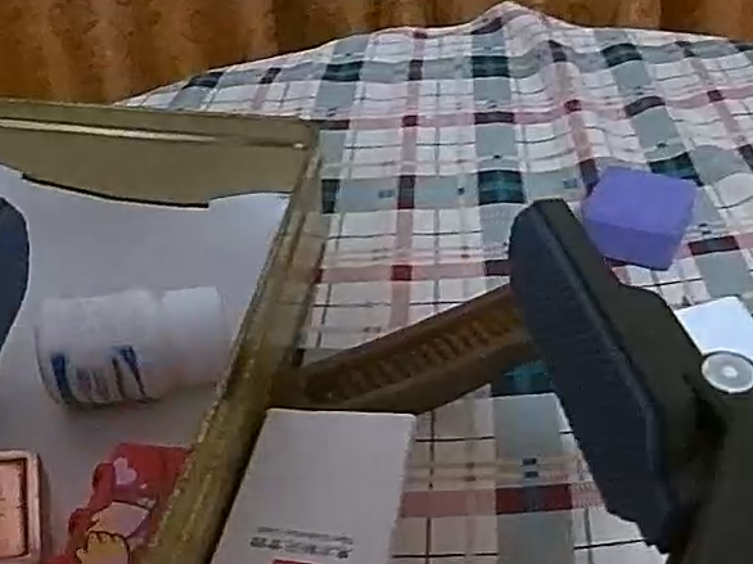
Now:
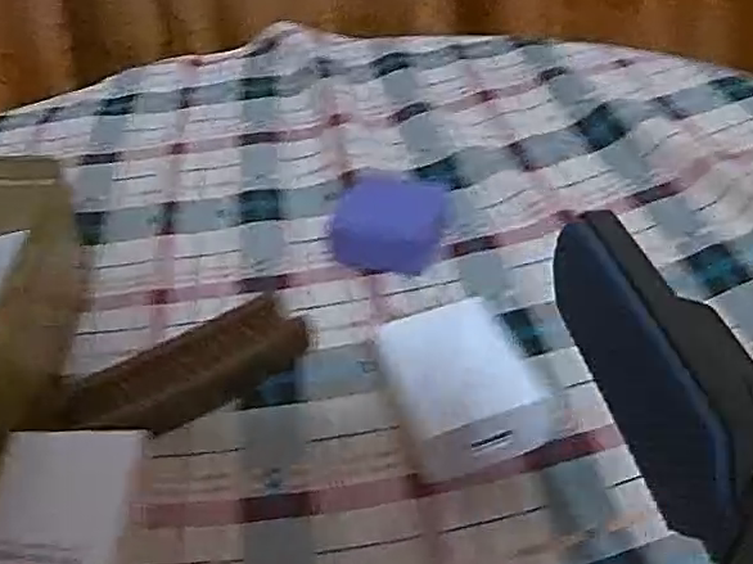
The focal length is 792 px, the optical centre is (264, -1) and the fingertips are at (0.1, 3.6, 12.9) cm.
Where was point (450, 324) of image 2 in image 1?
[713, 320]
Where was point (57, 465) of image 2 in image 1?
[317, 448]
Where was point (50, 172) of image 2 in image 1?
[298, 134]
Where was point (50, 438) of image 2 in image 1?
[310, 418]
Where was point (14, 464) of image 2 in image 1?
[274, 445]
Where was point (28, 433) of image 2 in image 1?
[288, 411]
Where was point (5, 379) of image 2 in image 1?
[263, 352]
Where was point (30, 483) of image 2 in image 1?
[291, 467]
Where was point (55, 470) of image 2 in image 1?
[316, 453]
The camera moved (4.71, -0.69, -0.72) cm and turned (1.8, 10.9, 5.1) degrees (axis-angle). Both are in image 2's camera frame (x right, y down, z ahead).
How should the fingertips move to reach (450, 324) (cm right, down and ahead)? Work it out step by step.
Same point in image 1: (713, 320)
Lens distortion: too large to triangulate
Depth by eye ≈ 22.4 cm
Right of the camera ≈ 5.7 cm
Down from the camera ≈ 10.0 cm
Offset = (right, down, depth) - fingertips = (5.7, 10.0, 22.4) - (0.1, 3.6, 12.9) = (5.6, 6.4, 9.5) cm
Between the fingers? no
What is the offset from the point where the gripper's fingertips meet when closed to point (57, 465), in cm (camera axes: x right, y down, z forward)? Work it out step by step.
Same point in image 1: (317, 448)
Lens distortion: too large to triangulate
Depth by eye ≈ 18.3 cm
Right of the camera ≈ -5.6 cm
Down from the camera ≈ 12.7 cm
Offset = (right, down, depth) - fingertips = (-5.6, 12.7, 18.3) - (0.1, 3.6, 12.9) = (-5.7, 9.1, 5.4) cm
Between the fingers? no
